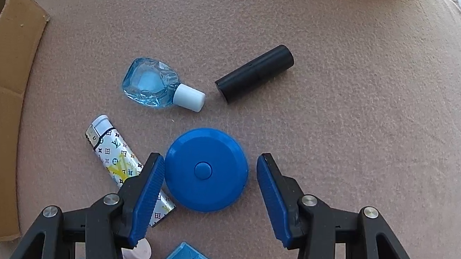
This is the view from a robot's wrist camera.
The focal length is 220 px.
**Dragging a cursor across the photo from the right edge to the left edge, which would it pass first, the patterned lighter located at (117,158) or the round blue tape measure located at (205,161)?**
the round blue tape measure

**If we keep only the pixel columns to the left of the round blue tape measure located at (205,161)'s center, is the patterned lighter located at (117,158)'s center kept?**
yes

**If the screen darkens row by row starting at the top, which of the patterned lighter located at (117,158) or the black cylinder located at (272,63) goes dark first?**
the black cylinder

